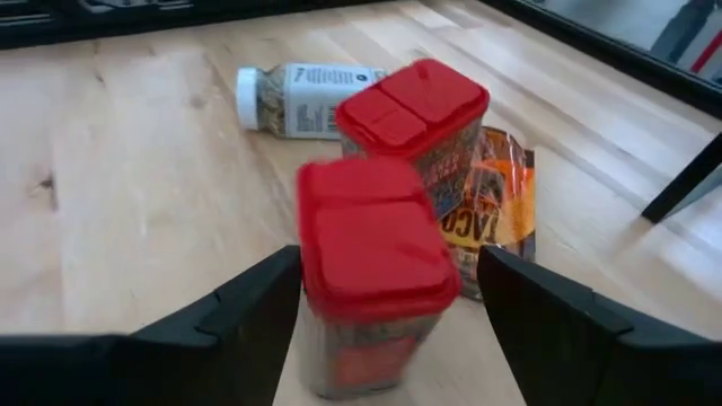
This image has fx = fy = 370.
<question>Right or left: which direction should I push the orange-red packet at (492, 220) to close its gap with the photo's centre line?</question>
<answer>left</answer>
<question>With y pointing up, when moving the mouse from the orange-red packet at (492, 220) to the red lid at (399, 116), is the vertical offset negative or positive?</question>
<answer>positive</answer>
